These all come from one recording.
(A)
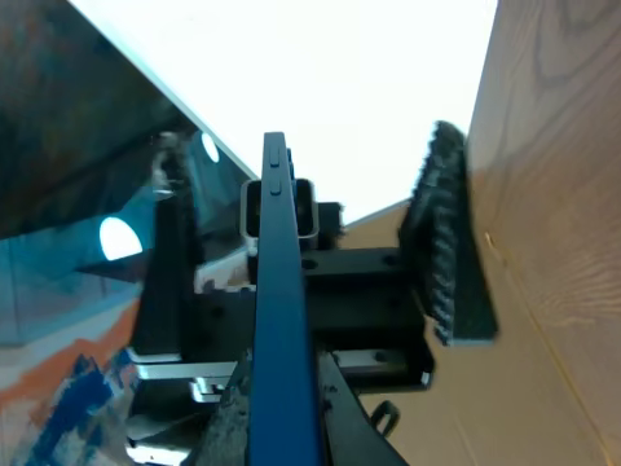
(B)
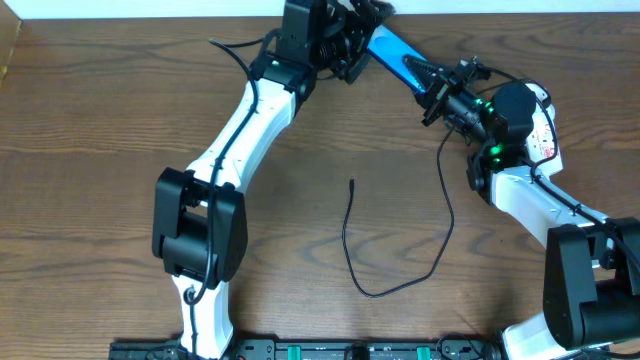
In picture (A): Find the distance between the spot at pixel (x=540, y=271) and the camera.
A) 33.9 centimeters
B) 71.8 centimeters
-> B
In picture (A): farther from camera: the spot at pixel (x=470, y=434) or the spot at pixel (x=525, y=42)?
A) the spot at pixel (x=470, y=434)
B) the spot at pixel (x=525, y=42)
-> A
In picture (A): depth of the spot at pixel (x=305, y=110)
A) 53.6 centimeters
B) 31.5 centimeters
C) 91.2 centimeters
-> A
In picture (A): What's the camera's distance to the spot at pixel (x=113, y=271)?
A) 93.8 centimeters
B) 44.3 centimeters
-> A
